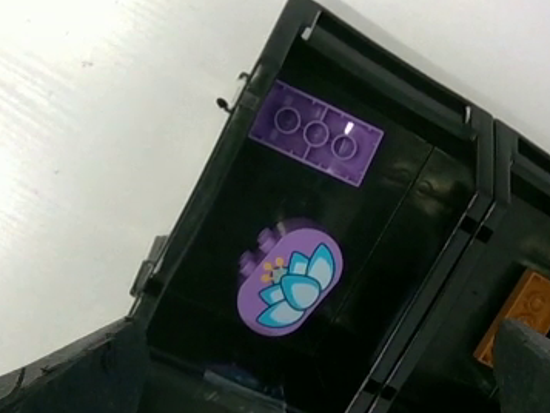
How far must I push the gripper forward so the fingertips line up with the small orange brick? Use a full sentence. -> The small orange brick lies ahead of the gripper tips, along the gripper axis, by 13.7 cm.
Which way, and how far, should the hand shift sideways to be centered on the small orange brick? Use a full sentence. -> The arm's lateral step to align the jaws with the small orange brick is 12.6 cm to the right.
